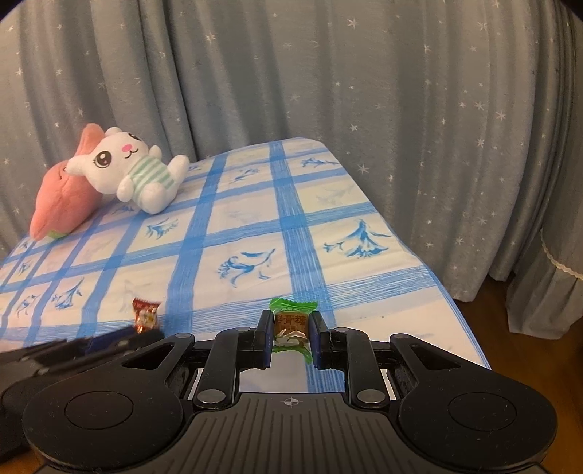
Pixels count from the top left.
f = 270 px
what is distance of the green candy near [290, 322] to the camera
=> ~13.2 centimetres
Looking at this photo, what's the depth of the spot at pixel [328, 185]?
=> ~35.6 centimetres
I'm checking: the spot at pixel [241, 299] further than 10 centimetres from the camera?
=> yes
